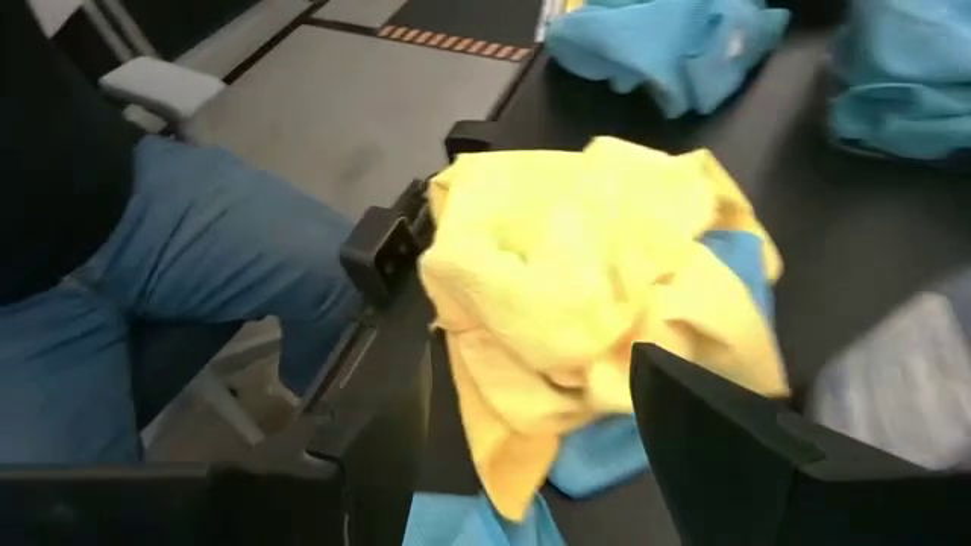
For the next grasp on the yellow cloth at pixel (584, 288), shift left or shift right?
right
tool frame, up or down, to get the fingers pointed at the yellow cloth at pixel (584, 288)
down
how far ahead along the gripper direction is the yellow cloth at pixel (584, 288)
0.134 metres
